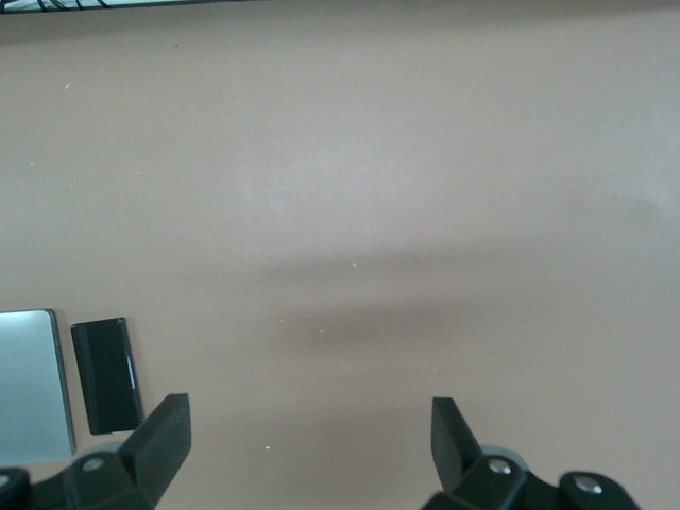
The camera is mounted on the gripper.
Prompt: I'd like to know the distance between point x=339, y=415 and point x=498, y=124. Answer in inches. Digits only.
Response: 17

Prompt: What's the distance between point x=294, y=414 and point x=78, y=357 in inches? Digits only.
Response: 12

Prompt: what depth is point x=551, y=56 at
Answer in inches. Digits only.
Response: 20

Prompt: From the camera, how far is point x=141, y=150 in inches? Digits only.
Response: 21

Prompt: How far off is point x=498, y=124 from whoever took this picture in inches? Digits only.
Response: 21

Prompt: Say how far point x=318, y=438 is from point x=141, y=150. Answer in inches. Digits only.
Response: 18

